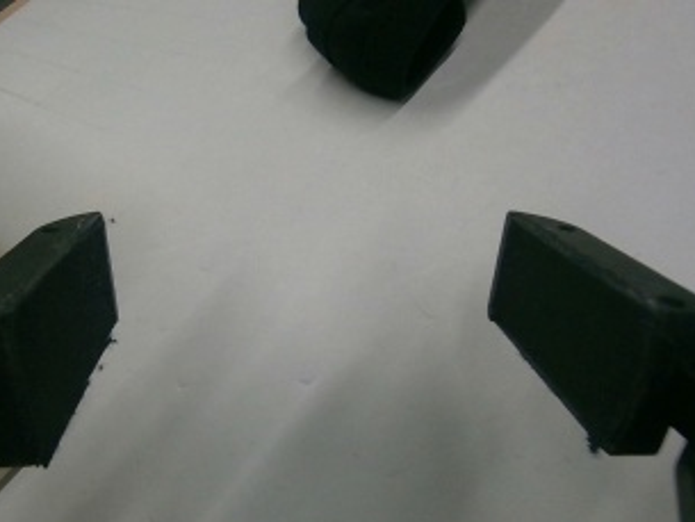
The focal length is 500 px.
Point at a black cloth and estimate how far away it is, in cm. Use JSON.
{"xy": [381, 35], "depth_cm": 16.6}
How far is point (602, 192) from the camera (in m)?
0.135
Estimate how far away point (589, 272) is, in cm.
7.5
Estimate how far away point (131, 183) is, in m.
0.205
